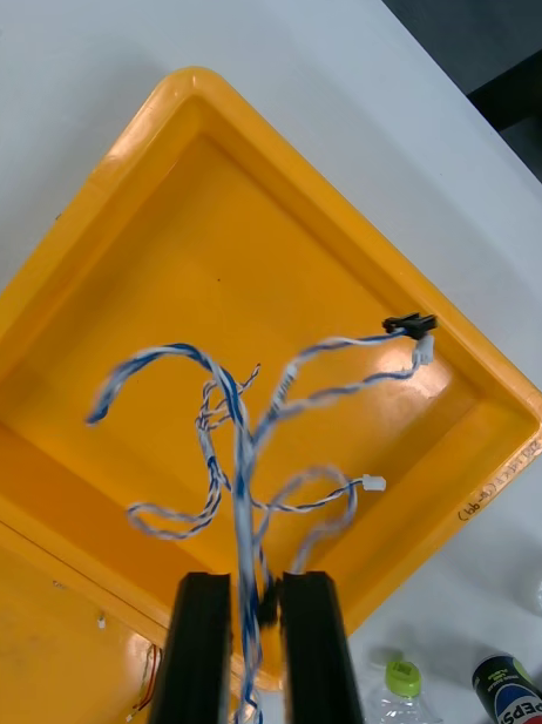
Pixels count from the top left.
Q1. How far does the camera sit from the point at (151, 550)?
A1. 14.5 inches.

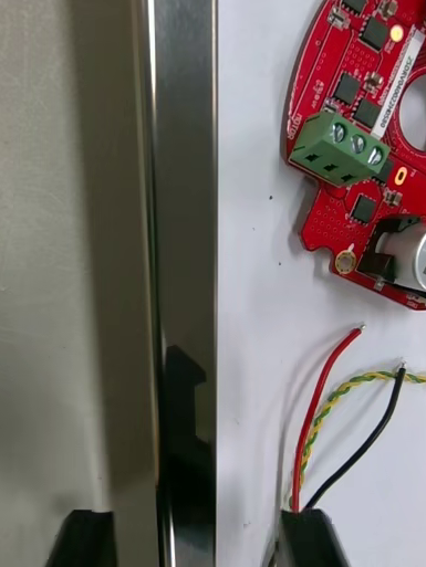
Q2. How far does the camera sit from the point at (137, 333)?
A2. 4.0 inches.

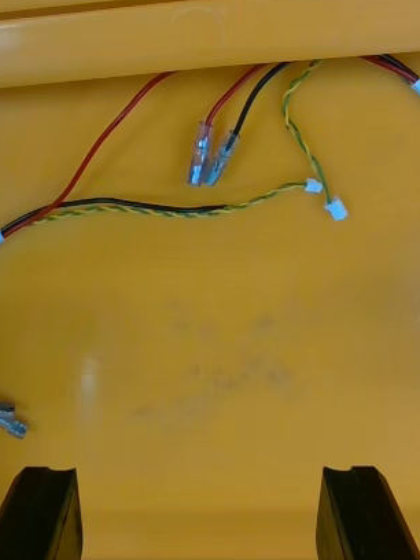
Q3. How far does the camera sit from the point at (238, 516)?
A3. 11.5 inches.

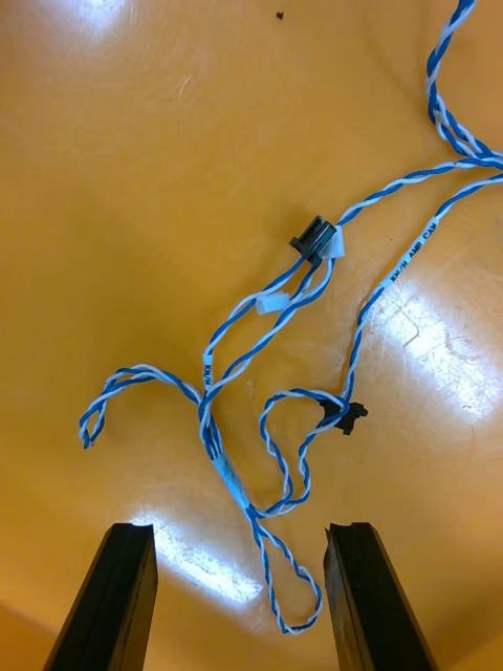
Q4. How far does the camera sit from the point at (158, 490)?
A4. 5.4 inches.

